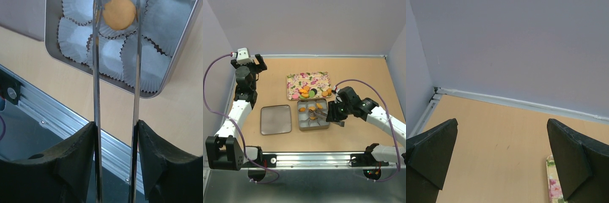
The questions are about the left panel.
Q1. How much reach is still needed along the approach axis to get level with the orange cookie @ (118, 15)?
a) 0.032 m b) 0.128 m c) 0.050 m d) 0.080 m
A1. b

